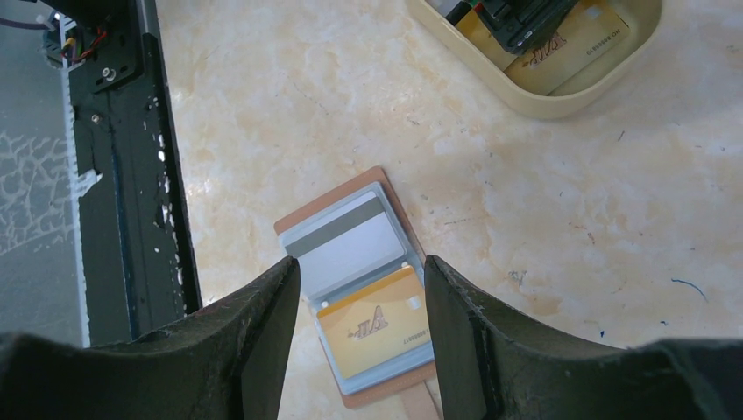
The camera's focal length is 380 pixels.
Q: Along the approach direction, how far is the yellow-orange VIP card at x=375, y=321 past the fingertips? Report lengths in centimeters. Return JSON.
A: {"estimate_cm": 3.8}
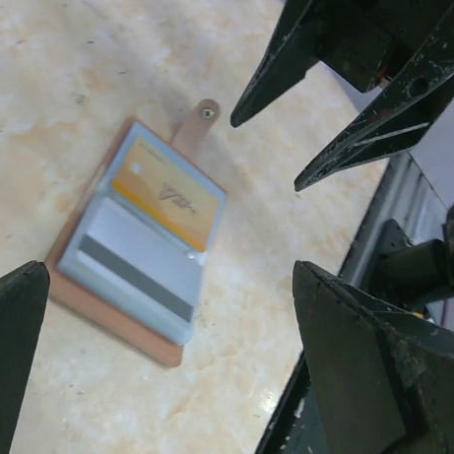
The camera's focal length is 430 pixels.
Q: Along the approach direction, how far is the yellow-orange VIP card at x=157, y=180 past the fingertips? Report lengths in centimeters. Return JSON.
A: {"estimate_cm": 13.7}
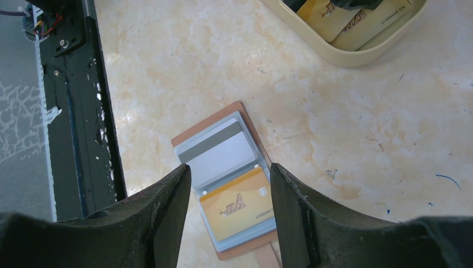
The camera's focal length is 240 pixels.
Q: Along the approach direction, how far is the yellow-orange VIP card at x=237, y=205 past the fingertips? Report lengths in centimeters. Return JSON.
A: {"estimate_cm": 3.4}
